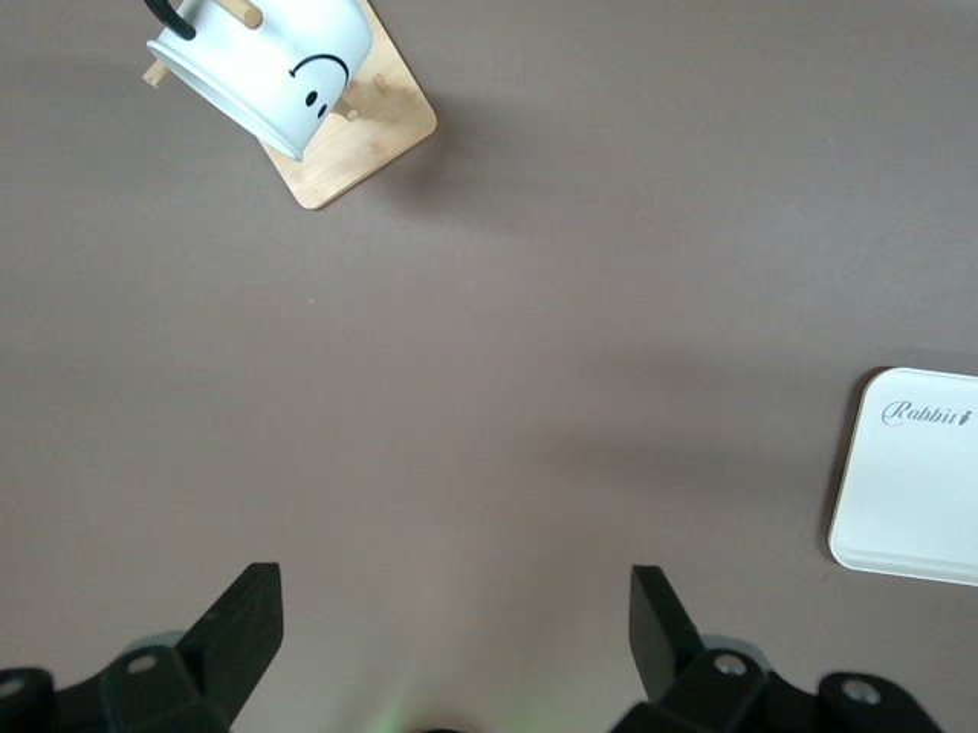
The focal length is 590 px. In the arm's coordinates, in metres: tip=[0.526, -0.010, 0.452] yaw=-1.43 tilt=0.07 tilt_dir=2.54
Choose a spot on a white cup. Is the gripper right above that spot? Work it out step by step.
White cup: at (280, 75)
Spot straight below the gripper: (505, 370)
Offset right in the image ≈ -0.105 m
Offset up in the image ≈ 0.198 m
Image right, in the arm's axes = (cos(yaw), sin(yaw)) = (cos(-1.43), sin(-1.43)) = (0.140, -0.990)
Image up, in the arm's axes = (-sin(yaw), cos(yaw)) = (0.990, 0.140)
Move = offset right × image right + offset up × image up = -0.105 × (0.140, -0.990) + 0.198 × (0.990, 0.140) = (0.181, 0.132) m
Target = tip + move = (0.526, -0.010) + (0.181, 0.132) = (0.707, 0.122) m
Length of the move = √(0.181² + 0.132²) = 0.224 m
Lined up (within 0.02 m)? 0.224 ≥ 0.02, so no
